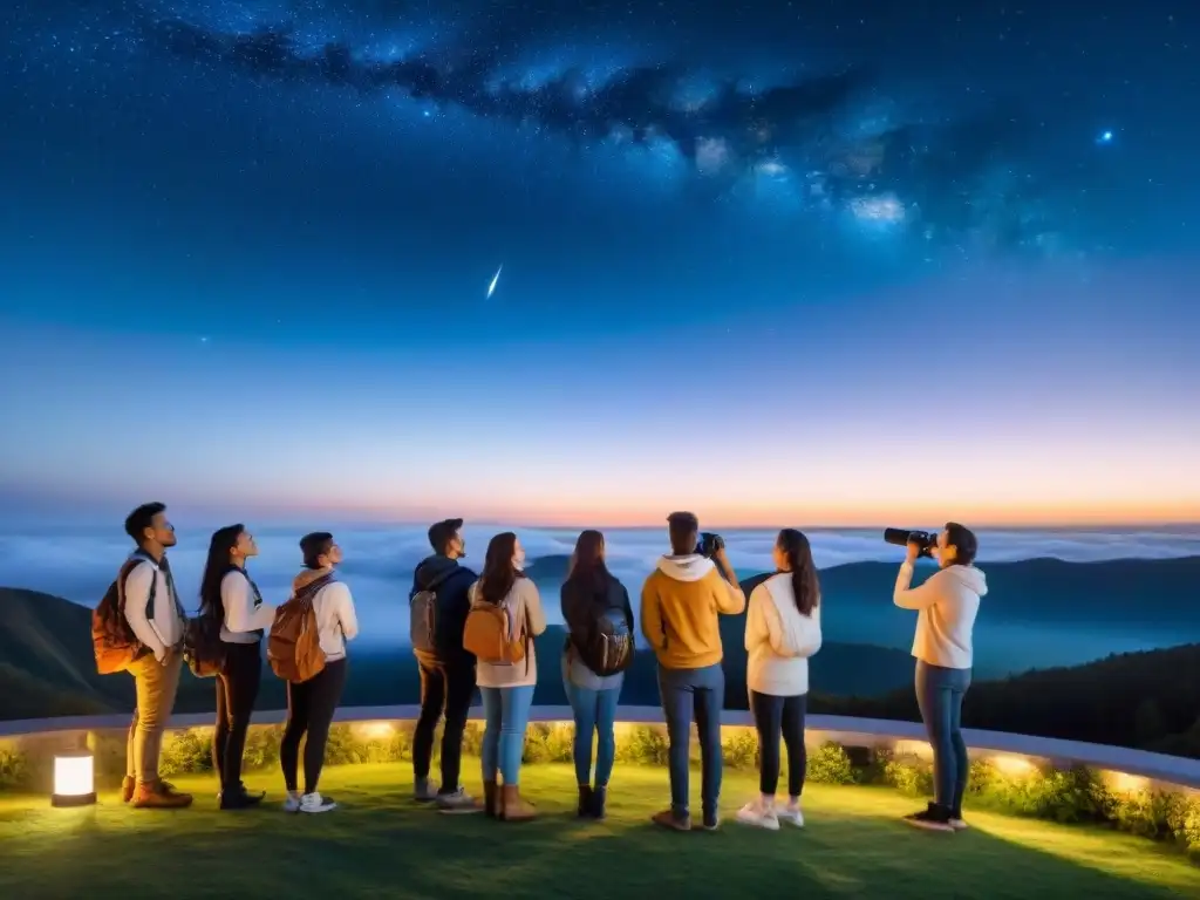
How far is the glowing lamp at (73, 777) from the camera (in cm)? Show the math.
Edges: (73, 754), (73, 806)
Physical span ≈ 29.9 cm
Apparent span = 806 − 754 = 52 px
Focal length ≈ 980 px
Distance from the camera = focal length × physical span ÷ apparent span = 980 × 29.9 ÷ 52 = 563.5 cm
